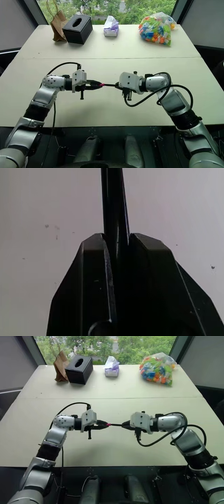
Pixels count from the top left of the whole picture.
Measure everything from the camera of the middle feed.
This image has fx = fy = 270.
What distance separates the marker located at 113,195 from pixel 167,277? Use centimetres. Number only.
4.1
From the camera, how far is the marker located at 113,195? Use centimetres. Number only.
9.7
For pixel 27,263 and pixel 151,283, whose distance to the camera is larger?
pixel 27,263
Could you estimate how far pixel 19,267 is from the camera? Use centimetres. Number only.
15.2
What's the camera depth reading for pixel 167,277? Use centimetres. Number only.
6.9
Which is more close to camera, pixel 117,168 or pixel 109,293?
pixel 109,293
Estimate the camera's range to pixel 144,248. Use centimetres. Number only.
7.9
